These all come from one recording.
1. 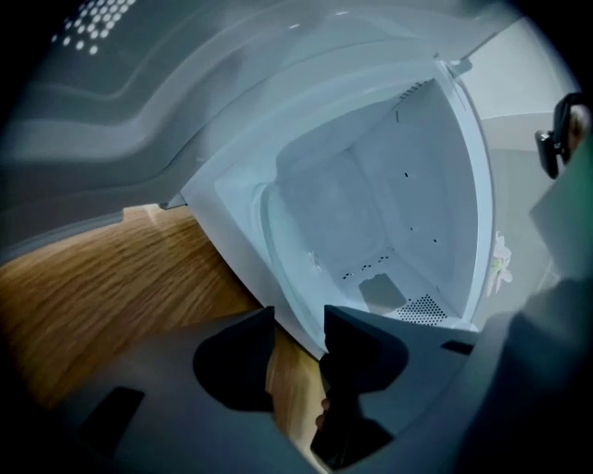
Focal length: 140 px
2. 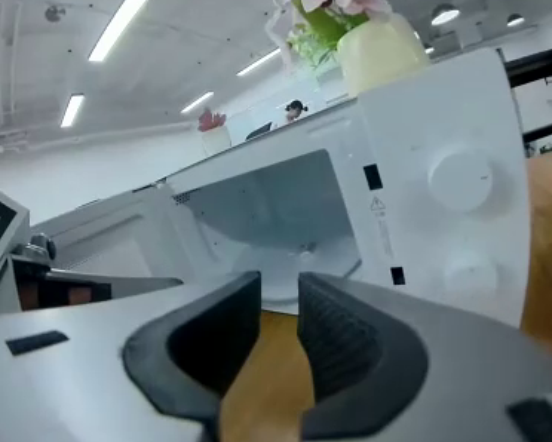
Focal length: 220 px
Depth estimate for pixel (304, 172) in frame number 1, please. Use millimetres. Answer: ~276 mm.
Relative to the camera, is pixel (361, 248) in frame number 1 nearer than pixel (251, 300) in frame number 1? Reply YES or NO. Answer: NO.
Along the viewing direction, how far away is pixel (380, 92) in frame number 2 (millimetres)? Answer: ~117 mm.
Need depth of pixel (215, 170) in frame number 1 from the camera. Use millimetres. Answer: ~69 mm.
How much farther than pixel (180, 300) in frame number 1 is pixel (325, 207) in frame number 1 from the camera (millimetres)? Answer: ~237 mm.
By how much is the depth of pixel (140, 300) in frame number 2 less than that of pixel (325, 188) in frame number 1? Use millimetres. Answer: 212 mm.
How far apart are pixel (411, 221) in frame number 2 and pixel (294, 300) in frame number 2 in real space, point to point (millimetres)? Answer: ~205 mm.
